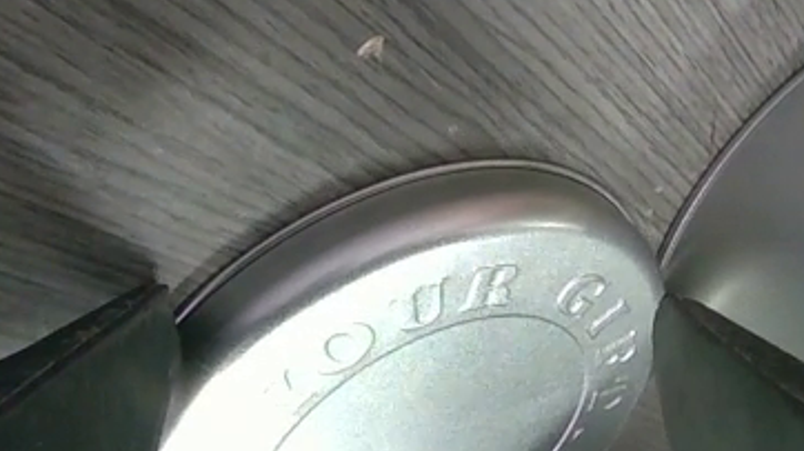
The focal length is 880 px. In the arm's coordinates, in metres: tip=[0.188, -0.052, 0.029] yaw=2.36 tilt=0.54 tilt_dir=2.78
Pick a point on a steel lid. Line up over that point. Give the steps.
Steel lid: at (416, 367)
Where the gripper would land: (397, 286)
Offset right in the image ≈ 0.004 m
Offset up in the image ≈ -0.024 m
Image right, in the arm's axes = (cos(yaw), sin(yaw)) = (cos(2.36), sin(2.36)) = (-0.710, 0.704)
Image up, in the arm's axes = (-sin(yaw), cos(yaw)) = (-0.704, -0.710)
Move = offset right × image right + offset up × image up = 0.004 × (-0.710, 0.704) + (-0.024) × (-0.704, -0.710) = (0.014, 0.020) m
New position = tip + move = (0.188, -0.052) + (0.014, 0.020) = (0.202, -0.032) m
Distance to move = √(0.014² + 0.020²) = 0.024 m
Lined up already (within 0.02 m)? 0.024 ≥ 0.02, so no
